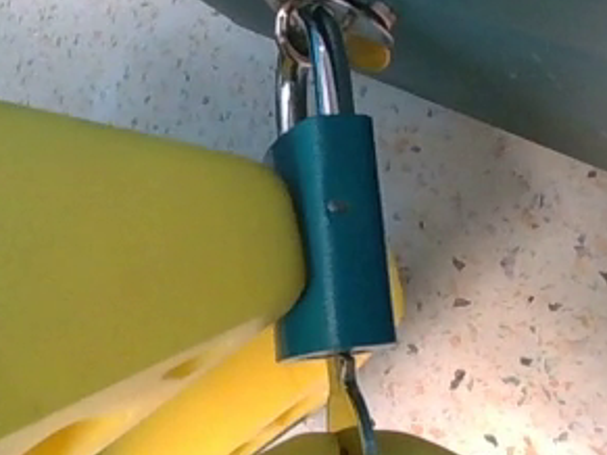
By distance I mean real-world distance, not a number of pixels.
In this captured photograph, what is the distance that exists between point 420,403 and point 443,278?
0.025 metres

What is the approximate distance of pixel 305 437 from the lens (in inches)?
3.56

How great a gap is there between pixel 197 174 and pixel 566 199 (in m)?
0.085

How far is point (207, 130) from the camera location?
0.225 meters

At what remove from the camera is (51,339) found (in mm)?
68

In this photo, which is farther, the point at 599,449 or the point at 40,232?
the point at 599,449

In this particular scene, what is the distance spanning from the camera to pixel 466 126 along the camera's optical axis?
16.2 cm

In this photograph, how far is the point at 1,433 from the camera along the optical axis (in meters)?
0.064

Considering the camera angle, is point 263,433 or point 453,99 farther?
point 453,99

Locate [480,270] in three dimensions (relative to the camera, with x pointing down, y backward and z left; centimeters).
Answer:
(0.8, -15.5, -3.4)

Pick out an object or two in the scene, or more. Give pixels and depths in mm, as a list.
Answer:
- thin dark key [351, 441]: 88 mm

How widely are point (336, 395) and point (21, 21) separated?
0.281 meters

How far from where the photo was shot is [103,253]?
73 mm

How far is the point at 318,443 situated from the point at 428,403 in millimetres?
75

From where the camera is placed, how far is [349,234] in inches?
3.18

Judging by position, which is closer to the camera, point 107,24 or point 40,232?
point 40,232

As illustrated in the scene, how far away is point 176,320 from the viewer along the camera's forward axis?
0.076 metres

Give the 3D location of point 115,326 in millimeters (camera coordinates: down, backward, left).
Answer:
(8, -72, 16)
